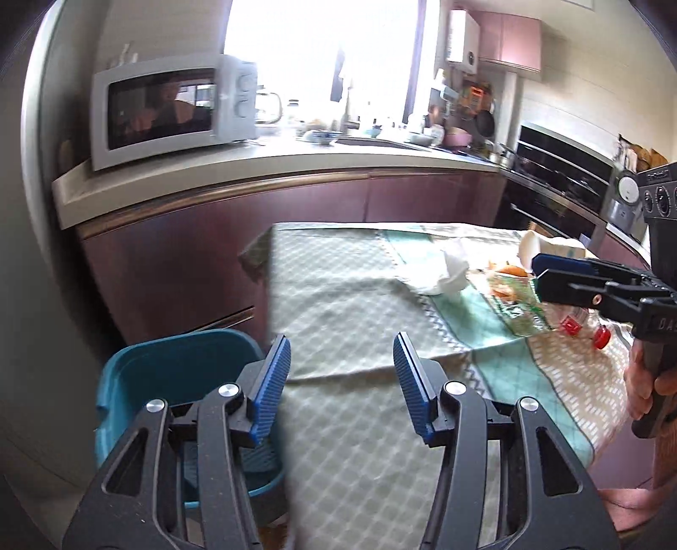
Depth-wise, how much farther is the surface at [438, 86] than the tablecloth at [338, 296]?
[A] 666 mm
[B] 2034 mm
[C] 1164 mm
=> [C]
How far is it from the surface at [309, 411] over to the tablecloth at [338, 296]?
[A] 135 mm
[B] 29 mm
[C] 48 mm
[D] 81 mm
=> [A]
How far off is the surface at [273, 72] from whoever took this picture?
[A] 5588 mm
[B] 921 mm
[C] 3064 mm
[D] 1680 mm
=> [B]
Which is at less depth: the surface at [309, 411] or the tissue at [451, 275]?
[A] the surface at [309, 411]
[B] the tissue at [451, 275]
=> [A]
The surface at [477, 132] vs the surface at [512, 417]: is the first one farther from the camera?
[A] No
[B] Yes
=> [B]
